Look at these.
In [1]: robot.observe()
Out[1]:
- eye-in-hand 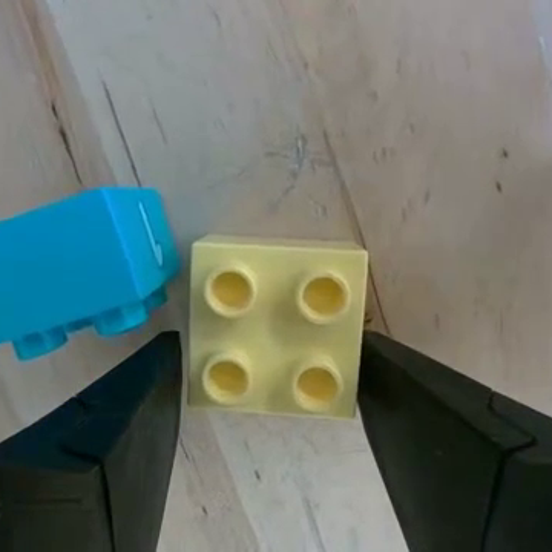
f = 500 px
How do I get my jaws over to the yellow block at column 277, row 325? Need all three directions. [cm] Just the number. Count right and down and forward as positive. -0.3, -1.8, -2.0
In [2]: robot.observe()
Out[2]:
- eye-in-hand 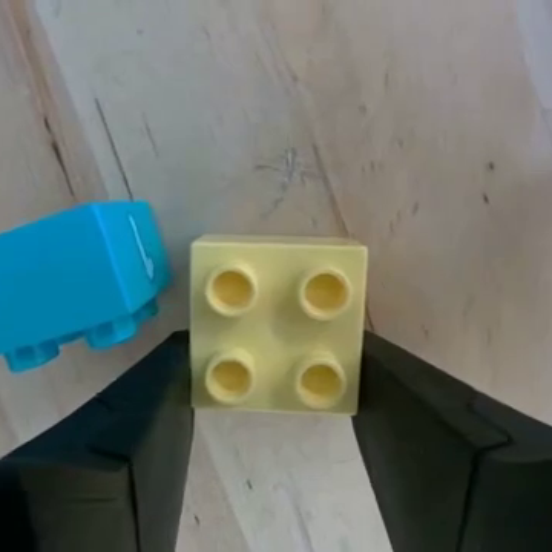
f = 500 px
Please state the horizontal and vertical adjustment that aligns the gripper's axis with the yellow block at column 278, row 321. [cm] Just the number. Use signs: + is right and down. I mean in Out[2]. -0.3, -1.7
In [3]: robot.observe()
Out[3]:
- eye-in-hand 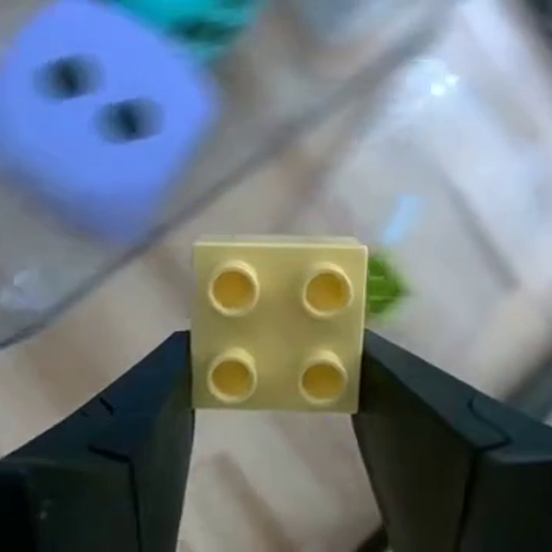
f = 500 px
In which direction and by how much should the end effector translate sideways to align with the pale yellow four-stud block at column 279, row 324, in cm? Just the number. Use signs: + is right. -0.2
